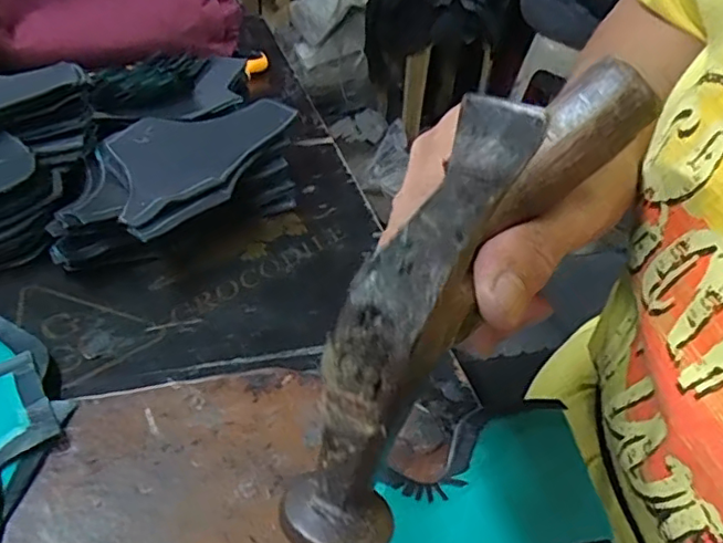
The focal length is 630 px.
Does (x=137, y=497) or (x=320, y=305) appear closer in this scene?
(x=137, y=497)

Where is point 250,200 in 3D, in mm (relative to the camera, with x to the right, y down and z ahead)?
(-71, -45, 396)

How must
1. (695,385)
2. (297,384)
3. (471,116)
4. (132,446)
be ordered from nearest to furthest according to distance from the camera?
1. (471,116)
2. (695,385)
3. (132,446)
4. (297,384)

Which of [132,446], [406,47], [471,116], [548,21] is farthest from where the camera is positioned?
[406,47]

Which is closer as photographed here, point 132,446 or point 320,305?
point 132,446

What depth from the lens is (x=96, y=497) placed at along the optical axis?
8.63 inches

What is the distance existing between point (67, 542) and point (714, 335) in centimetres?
21.9

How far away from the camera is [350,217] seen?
407 millimetres

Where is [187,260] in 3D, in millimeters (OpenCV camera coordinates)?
(-103, -6, 364)

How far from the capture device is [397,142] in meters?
1.81

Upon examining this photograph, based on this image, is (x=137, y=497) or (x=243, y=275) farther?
(x=243, y=275)

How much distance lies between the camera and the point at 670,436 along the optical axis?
0.712 ft

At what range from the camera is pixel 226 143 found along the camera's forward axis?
393 mm

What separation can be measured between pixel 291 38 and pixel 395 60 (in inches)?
13.28

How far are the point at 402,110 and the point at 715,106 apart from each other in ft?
5.79

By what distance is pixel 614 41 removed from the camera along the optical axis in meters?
0.34

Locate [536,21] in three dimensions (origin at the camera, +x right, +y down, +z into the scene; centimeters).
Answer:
(33.4, -48.0, 124.8)

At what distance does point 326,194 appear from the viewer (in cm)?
42.8

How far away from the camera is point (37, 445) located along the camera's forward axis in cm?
22.8

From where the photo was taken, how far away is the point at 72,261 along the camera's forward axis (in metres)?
0.34

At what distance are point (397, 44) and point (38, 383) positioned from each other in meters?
1.64

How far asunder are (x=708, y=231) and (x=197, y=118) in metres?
0.31

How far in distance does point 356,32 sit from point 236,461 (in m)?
1.85
